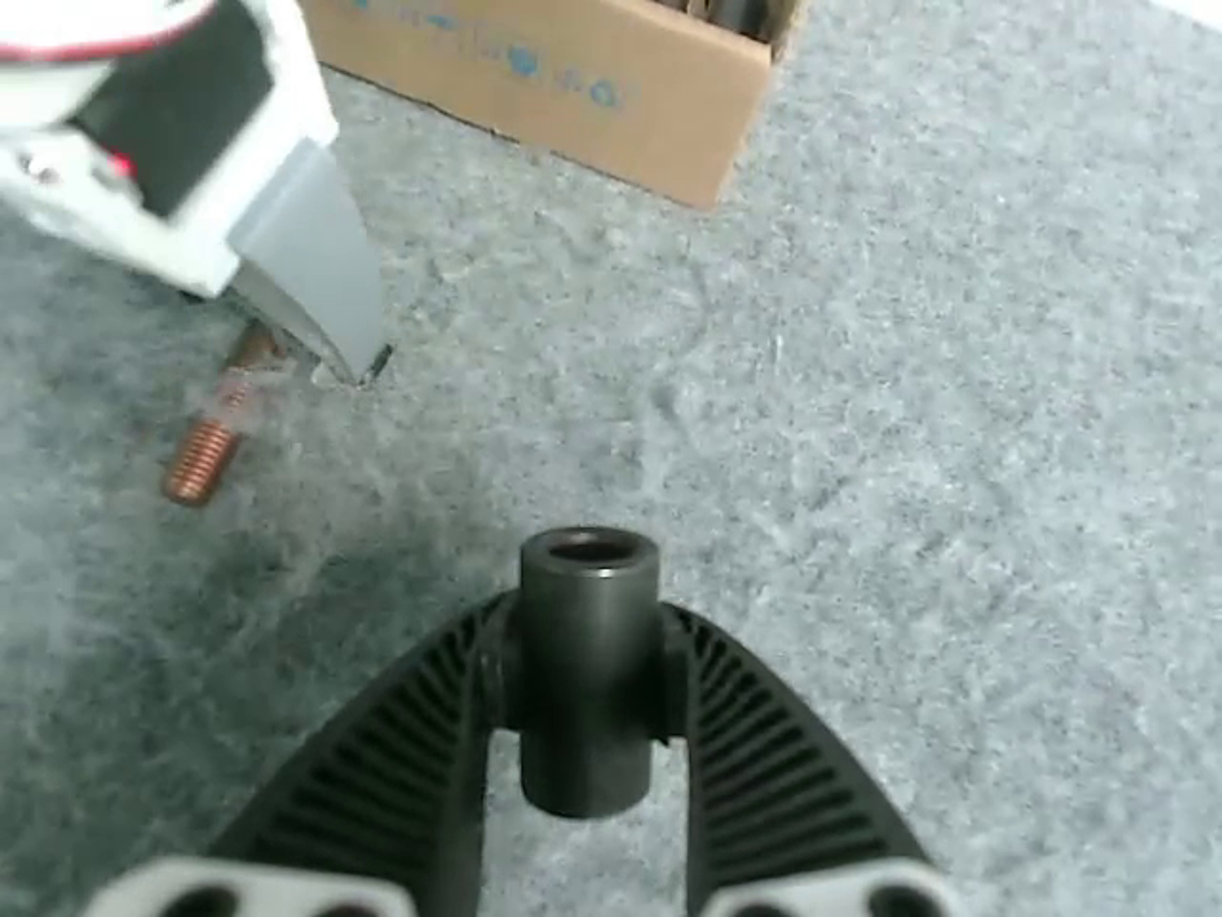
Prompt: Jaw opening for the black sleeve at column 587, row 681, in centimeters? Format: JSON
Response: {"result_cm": 1.9}

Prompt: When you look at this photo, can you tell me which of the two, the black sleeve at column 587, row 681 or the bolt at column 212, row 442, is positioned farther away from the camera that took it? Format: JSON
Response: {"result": "bolt"}

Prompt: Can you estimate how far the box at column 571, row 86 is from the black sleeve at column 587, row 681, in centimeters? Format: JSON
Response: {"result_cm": 17.0}

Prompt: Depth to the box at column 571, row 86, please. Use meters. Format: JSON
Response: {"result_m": 0.224}

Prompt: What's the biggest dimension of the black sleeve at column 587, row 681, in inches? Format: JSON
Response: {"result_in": 1.5}

